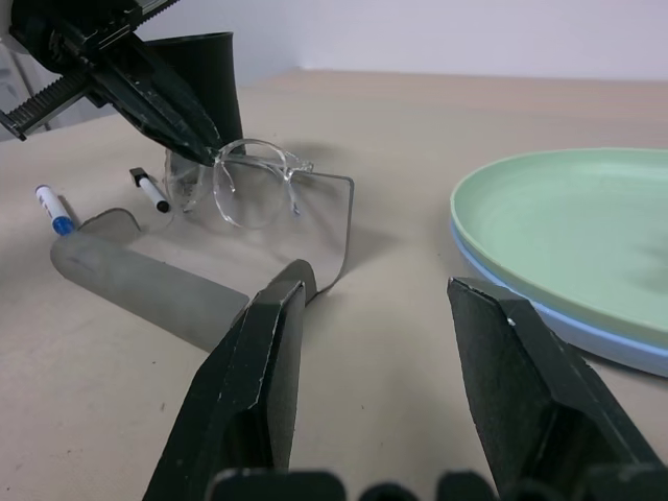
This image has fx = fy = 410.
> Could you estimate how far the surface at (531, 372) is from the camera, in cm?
6.6 centimetres
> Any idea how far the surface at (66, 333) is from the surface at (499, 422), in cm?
20.0 centimetres
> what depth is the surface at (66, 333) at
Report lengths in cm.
19.9 centimetres
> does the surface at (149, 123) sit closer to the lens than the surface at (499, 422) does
no
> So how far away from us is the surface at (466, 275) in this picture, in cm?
21.0 centimetres
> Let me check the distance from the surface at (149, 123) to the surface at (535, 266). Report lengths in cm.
19.8 centimetres
